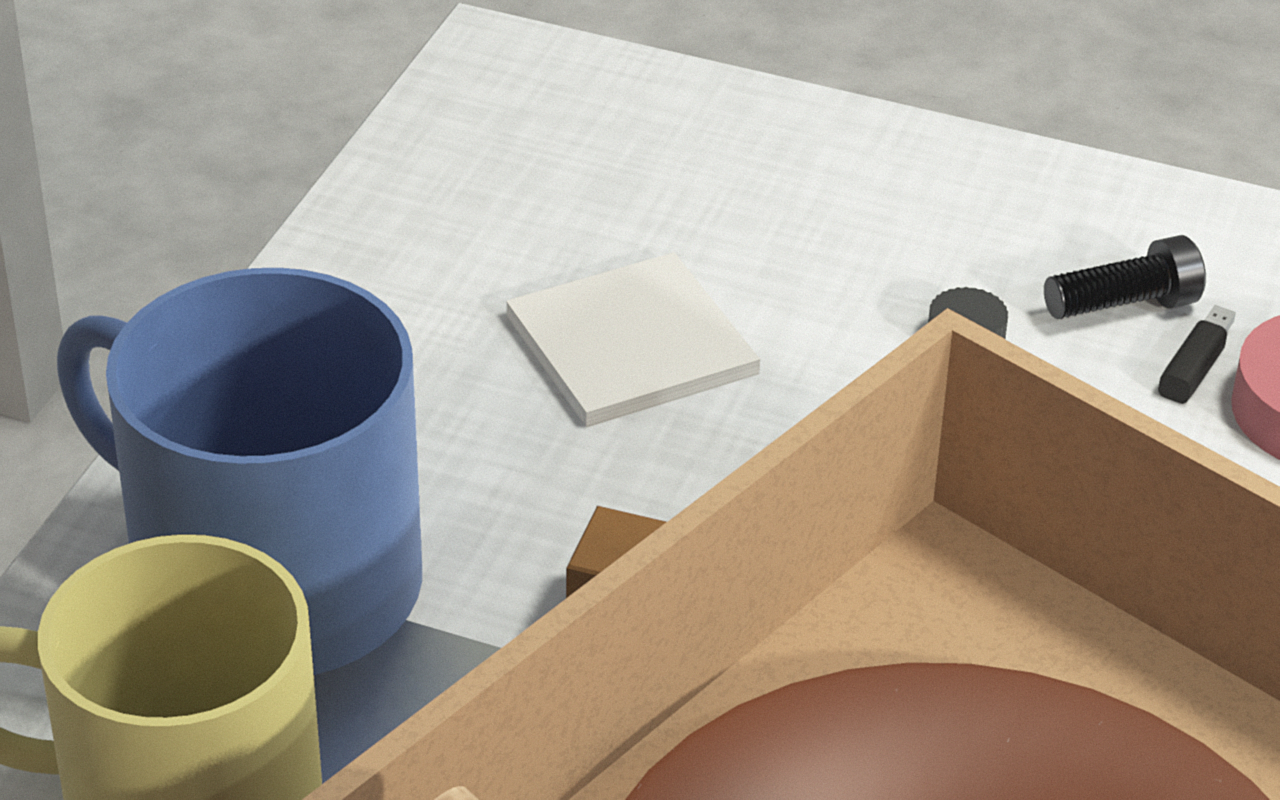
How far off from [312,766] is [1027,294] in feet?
1.14

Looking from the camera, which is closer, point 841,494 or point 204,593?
point 204,593

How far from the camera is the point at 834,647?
0.90m

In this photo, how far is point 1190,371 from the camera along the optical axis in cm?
98.6

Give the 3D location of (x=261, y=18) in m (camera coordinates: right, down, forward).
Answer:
(-0.329, -0.331, 2.520)

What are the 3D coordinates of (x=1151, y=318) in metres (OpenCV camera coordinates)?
(0.181, -0.029, 1.025)

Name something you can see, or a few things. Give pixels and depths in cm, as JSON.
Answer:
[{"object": "tile", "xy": [632, 339], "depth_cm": 100.1}, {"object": "bolt", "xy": [1132, 280], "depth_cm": 101.4}]

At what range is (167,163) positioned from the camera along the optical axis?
2.36 m

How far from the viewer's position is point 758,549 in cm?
86.7

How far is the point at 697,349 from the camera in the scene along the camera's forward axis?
1.00m

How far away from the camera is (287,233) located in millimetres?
1055

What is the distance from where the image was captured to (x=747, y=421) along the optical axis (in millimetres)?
980

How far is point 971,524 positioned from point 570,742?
17.6 centimetres

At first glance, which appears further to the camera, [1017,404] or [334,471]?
[1017,404]

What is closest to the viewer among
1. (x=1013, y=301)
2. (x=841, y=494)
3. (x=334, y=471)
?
(x=334, y=471)

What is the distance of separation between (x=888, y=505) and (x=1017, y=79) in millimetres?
1594

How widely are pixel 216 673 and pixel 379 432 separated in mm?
87

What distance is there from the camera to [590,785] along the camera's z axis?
0.85 metres
